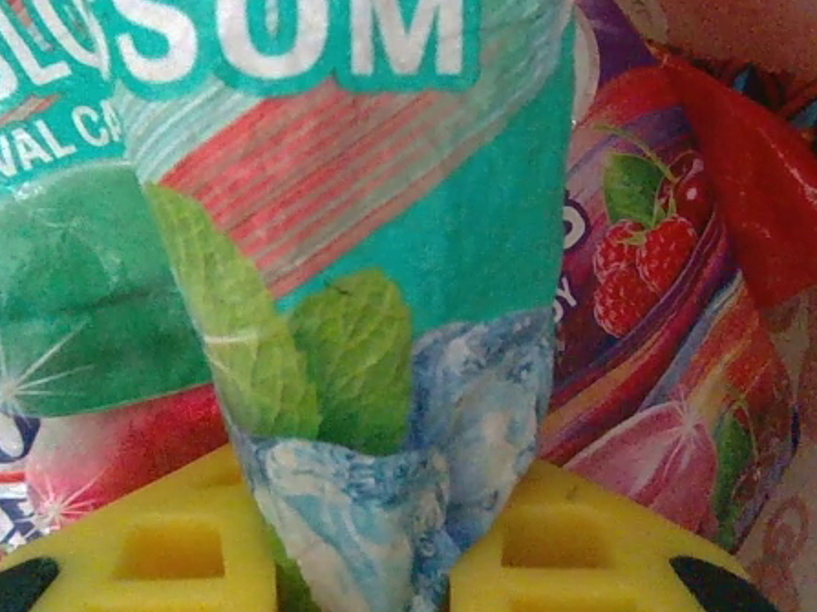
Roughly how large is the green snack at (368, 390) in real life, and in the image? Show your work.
Physical span ≈ 1.6 cm
Endpoints: (340, 278), (384, 454)
Apparent span = √((384 - 340)² + (454 - 278)²) = 181 px
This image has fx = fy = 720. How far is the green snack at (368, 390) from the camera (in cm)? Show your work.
Distance = focal length · physical span / apparent span = 720 · 1.6 / 181 = 6.4 cm
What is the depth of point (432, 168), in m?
0.060
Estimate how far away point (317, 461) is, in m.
0.061
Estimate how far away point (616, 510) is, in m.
0.069
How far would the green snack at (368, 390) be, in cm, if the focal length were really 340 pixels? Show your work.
Distance = focal length · physical span / apparent span = 340 · 1.6 / 181 = 3.0 cm
